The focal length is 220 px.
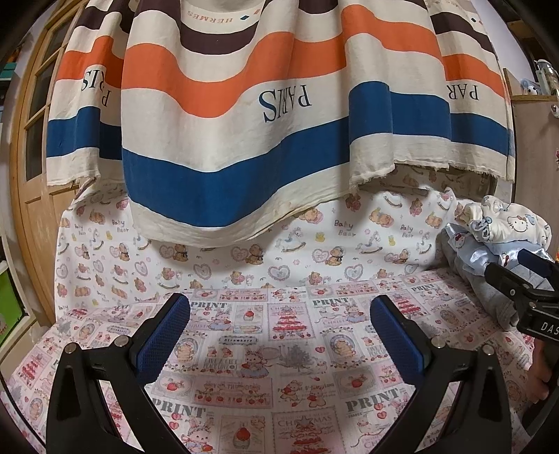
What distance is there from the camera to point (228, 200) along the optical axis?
222 millimetres

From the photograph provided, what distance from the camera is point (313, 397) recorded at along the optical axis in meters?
0.144

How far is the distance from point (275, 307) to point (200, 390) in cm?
15.2

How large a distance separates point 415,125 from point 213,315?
378 millimetres

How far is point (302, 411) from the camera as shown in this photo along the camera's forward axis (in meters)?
0.131

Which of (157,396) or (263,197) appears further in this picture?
(263,197)

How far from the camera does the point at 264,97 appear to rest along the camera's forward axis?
0.184 metres

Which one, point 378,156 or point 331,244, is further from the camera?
point 331,244

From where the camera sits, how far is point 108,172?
0.277m

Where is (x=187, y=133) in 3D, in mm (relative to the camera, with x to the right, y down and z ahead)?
(-105, -115, 211)

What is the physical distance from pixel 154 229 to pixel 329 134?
0.265 m

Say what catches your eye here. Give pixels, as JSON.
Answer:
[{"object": "wooden door", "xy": [31, 139]}]

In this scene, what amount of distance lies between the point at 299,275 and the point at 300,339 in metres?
0.138

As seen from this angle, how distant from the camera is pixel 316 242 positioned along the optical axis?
1.089 ft

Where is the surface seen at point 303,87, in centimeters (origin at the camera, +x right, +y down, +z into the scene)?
(3.4, -20.5, 25.0)

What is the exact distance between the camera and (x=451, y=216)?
1.066 ft

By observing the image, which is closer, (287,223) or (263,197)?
(263,197)

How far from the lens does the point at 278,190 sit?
278 mm
